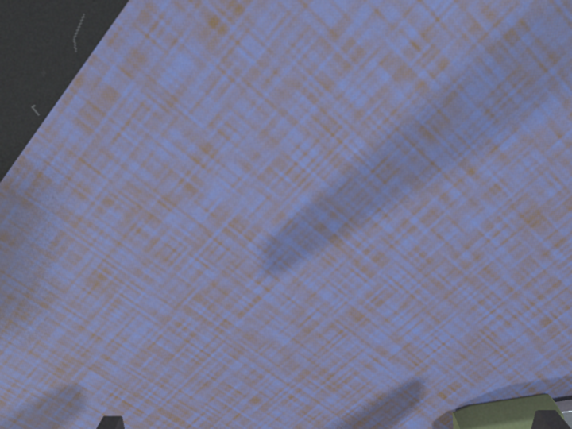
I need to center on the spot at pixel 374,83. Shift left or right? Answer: Right, I think.
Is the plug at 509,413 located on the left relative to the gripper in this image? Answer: no
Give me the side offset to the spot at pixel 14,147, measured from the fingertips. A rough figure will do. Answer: Best guess: 8 cm left.
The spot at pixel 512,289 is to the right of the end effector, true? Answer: yes
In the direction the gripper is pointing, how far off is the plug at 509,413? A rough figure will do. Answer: The plug at 509,413 is 3 cm ahead.
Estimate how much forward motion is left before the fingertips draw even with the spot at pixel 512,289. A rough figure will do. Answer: 3 cm from the fingertips.
